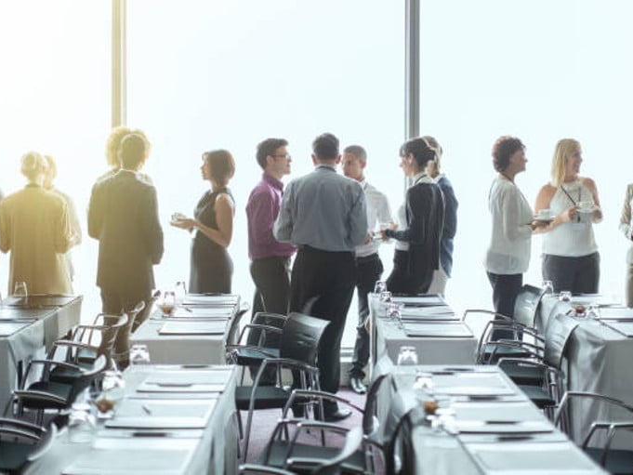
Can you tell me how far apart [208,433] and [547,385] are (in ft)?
8.74

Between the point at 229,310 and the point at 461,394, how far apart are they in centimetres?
237

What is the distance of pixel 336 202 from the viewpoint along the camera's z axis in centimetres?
579

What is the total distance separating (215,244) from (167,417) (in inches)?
128

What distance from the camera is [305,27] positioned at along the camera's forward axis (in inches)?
289

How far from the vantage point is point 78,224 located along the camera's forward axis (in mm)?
6799

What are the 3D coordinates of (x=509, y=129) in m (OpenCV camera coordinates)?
(1.45, -0.81, 7.41)

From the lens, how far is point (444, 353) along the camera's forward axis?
15.3 feet

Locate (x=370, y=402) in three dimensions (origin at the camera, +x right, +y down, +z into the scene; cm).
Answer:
(21, 64, 383)

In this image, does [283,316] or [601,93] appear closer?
[283,316]

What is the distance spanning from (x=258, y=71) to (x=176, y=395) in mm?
4206

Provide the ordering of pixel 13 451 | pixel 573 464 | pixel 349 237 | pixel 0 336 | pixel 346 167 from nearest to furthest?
pixel 573 464 → pixel 13 451 → pixel 0 336 → pixel 349 237 → pixel 346 167

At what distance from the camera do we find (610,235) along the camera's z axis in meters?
7.63

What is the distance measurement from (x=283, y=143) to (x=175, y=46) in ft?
4.78

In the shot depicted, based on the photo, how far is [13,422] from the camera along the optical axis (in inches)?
146

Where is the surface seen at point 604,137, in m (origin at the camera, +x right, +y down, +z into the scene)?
(2.21, -0.77, 7.54)

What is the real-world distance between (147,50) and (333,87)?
1418 mm

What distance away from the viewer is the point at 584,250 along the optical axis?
21.8 feet

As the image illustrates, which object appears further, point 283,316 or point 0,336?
point 283,316

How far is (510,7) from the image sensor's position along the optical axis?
7.49m

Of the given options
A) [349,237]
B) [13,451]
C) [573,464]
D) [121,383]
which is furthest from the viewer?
[349,237]

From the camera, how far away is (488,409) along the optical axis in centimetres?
339

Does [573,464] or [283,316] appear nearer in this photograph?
[573,464]
